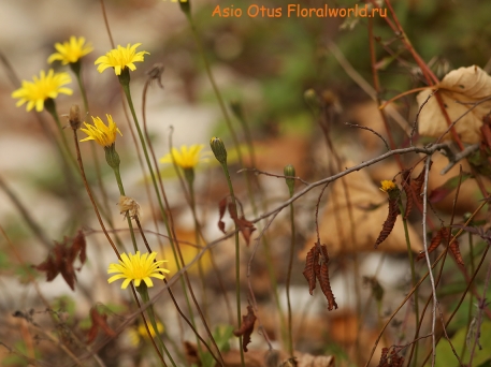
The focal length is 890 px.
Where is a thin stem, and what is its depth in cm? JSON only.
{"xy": [239, 284], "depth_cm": 36.4}
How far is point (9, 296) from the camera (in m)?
0.627
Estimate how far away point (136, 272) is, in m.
0.344
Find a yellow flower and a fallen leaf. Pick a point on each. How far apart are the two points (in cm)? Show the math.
Yellow flower: at (42, 89), depth ~ 40.7 cm
Fallen leaf: at (361, 219), depth ~ 50.1 cm
Gap across the image ~ 17.6 cm
Depth gap = 50.1 - 40.7 = 9.4 cm
Distance = sqrt(gap across the image**2 + depth gap**2) = sqrt(17.6**2 + 9.4**2) = 20.0 cm
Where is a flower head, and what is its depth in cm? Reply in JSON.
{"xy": [136, 269], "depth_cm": 34.4}
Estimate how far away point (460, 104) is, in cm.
42.2
